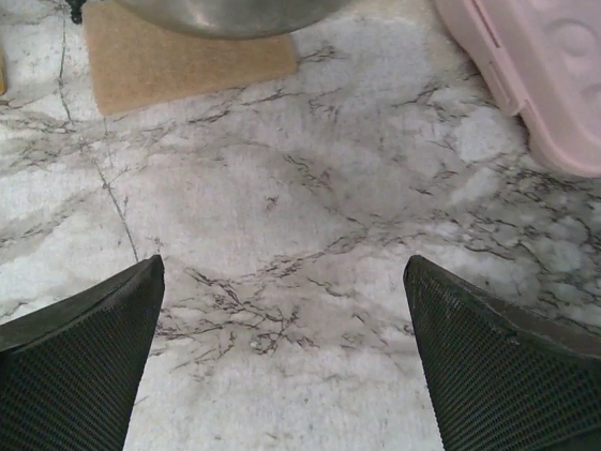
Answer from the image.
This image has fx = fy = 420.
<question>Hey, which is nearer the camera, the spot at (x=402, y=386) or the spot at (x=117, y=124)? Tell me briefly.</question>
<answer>The spot at (x=402, y=386) is nearer.</answer>
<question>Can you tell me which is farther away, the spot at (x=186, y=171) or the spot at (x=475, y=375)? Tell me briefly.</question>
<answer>The farther one is the spot at (x=186, y=171).</answer>
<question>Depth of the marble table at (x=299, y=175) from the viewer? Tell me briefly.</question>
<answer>Close to 29.4 cm.</answer>
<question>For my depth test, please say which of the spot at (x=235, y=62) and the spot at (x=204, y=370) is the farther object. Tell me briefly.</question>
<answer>It's the spot at (x=235, y=62).</answer>
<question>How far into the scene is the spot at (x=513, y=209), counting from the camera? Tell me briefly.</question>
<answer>The camera is 29.3 cm from the spot at (x=513, y=209).</answer>
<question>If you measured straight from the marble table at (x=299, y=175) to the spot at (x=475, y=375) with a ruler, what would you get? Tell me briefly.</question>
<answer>About 21.5 cm, straight-line.</answer>
